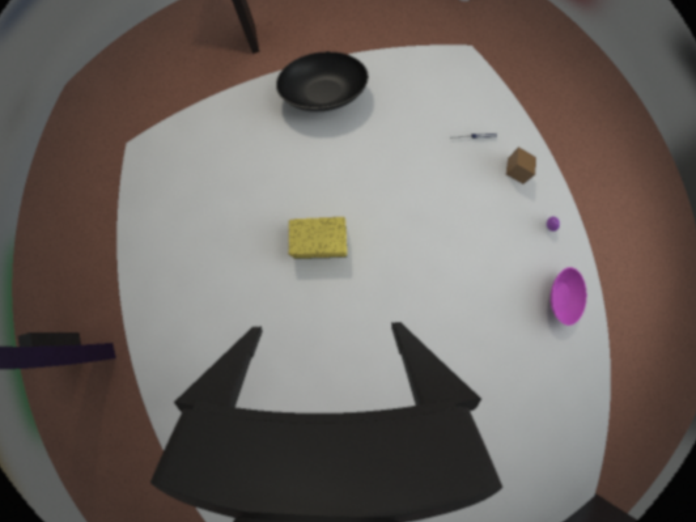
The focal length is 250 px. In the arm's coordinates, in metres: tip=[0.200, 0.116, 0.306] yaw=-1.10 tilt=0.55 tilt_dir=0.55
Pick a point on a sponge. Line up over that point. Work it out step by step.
Sponge: at (317, 238)
Going straight down, the gripper lands at: (342, 310)
Offset right in the picture ≈ -0.032 m
Offset up in the picture ≈ 0.109 m
Picture right, in the arm's axes = (cos(yaw), sin(yaw)) = (cos(-1.10), sin(-1.10)) = (0.454, -0.891)
Picture up, in the arm's axes = (-sin(yaw), cos(yaw)) = (0.891, 0.454)
Move = offset right · picture right + offset up · picture up = -0.032 · (0.454, -0.891) + 0.109 · (0.891, 0.454) = (0.083, 0.078) m
New position = tip + move = (0.200, 0.116) + (0.083, 0.078) = (0.283, 0.194) m
Distance to move = √(0.083² + 0.078²) = 0.114 m
Lined up before moving (within 0.02 m)? 0.114 ≥ 0.02, so no
